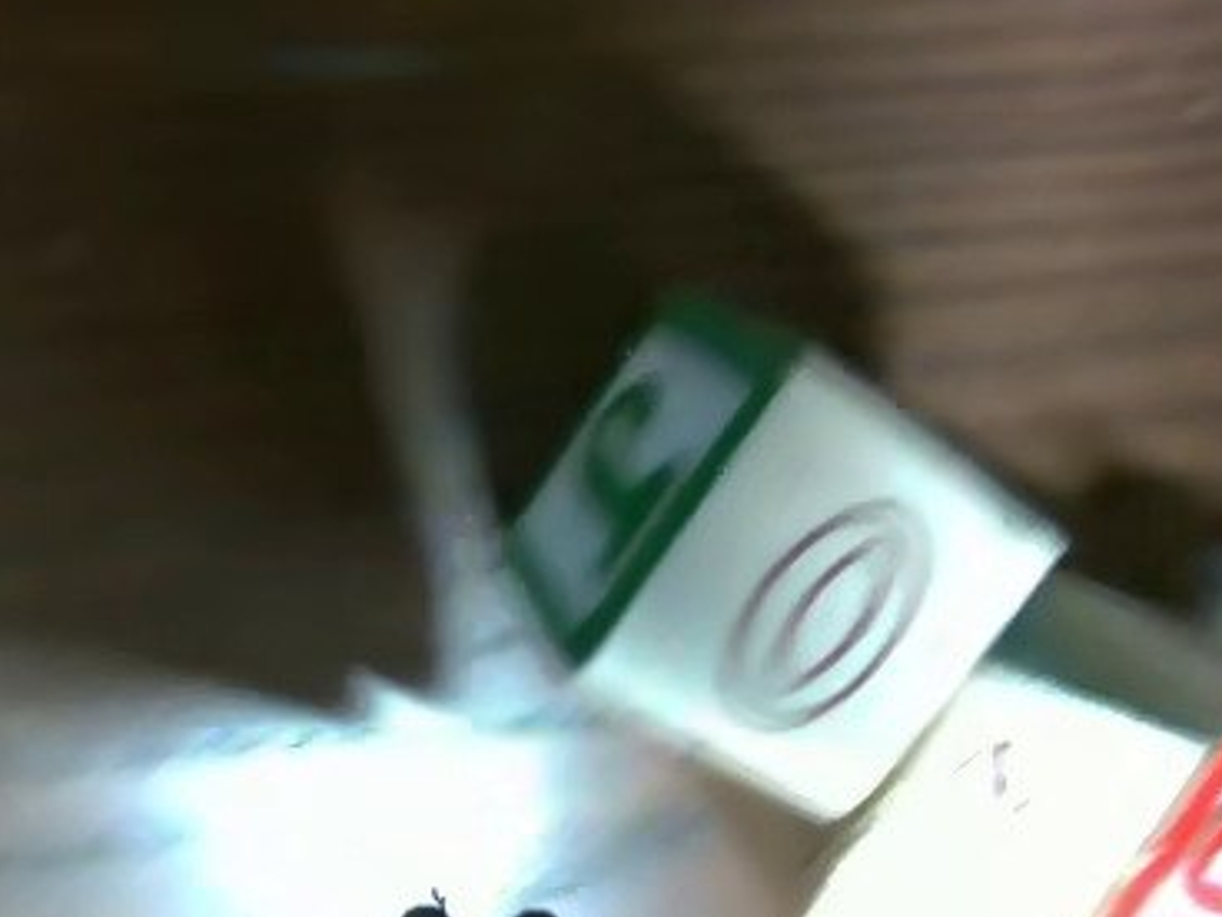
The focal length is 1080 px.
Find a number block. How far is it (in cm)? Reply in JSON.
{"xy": [778, 566], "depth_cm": 8.4}
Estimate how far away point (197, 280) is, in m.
0.094
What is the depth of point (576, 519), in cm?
9.6
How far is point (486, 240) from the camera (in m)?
0.097
